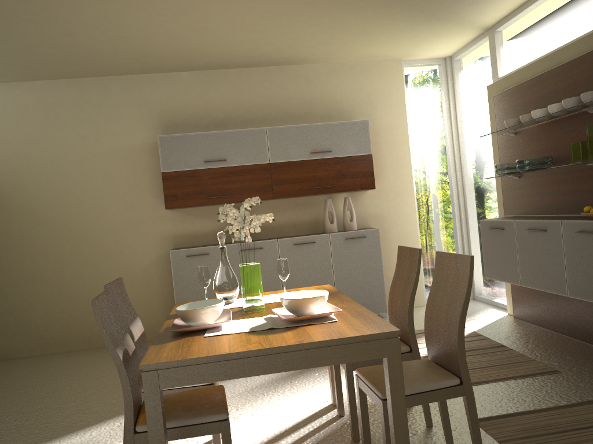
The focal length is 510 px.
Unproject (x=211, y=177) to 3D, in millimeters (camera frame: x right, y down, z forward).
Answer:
(-910, -475, 5510)

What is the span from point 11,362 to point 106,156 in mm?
2422

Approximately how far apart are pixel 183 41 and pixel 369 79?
2.31 m

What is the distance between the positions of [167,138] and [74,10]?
1714 mm

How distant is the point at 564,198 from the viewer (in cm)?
424

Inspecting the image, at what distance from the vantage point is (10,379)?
479 centimetres

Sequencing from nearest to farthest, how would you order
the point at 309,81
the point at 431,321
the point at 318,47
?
the point at 431,321, the point at 318,47, the point at 309,81

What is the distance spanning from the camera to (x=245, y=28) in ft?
15.3

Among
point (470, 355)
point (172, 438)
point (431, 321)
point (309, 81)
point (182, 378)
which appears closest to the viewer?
point (182, 378)

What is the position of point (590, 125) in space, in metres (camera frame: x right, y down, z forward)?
(2.04, -0.67, 3.55)

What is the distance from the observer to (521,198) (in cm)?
485

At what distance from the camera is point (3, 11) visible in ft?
12.6

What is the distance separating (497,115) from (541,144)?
0.78 m

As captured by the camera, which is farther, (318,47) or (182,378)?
(318,47)

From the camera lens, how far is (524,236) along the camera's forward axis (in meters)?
4.26

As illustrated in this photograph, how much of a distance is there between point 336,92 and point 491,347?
3.32 meters

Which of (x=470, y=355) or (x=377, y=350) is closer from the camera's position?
(x=377, y=350)

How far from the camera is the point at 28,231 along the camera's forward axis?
5.59 m

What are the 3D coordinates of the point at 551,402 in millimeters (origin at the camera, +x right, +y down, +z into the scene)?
(1529, 1085, 3078)

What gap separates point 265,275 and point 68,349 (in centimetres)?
233

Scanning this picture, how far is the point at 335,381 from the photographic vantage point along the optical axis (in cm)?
318

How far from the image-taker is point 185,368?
1910mm
